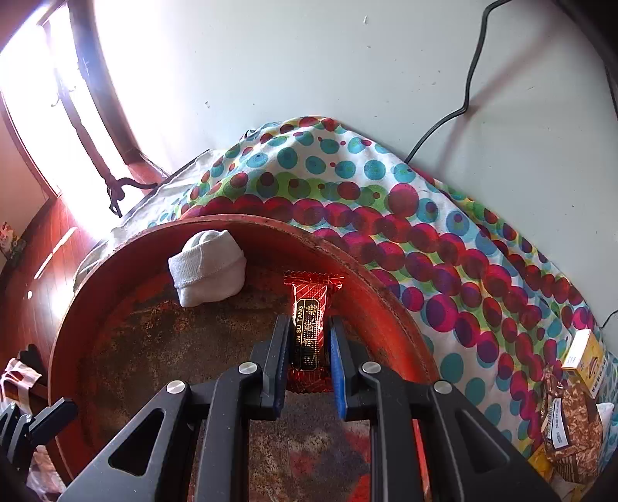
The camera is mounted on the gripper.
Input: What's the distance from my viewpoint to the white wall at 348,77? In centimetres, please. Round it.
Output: 22 centimetres.
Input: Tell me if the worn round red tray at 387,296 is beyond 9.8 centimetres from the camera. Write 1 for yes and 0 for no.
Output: 1
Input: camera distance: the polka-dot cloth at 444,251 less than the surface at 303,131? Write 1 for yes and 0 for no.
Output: 1
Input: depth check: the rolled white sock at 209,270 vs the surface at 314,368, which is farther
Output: The rolled white sock at 209,270.
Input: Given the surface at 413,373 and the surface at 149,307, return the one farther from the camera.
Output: The surface at 149,307.
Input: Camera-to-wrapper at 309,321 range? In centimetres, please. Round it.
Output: 11 centimetres.
